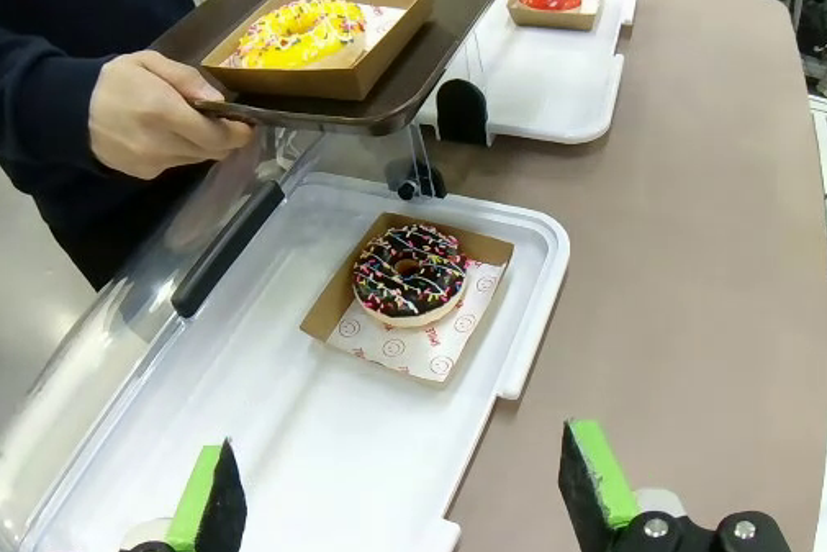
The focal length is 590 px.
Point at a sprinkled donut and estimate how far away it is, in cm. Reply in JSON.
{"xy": [410, 272], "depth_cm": 47.6}
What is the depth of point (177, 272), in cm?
32.2
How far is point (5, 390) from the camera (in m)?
1.68
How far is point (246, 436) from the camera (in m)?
0.44
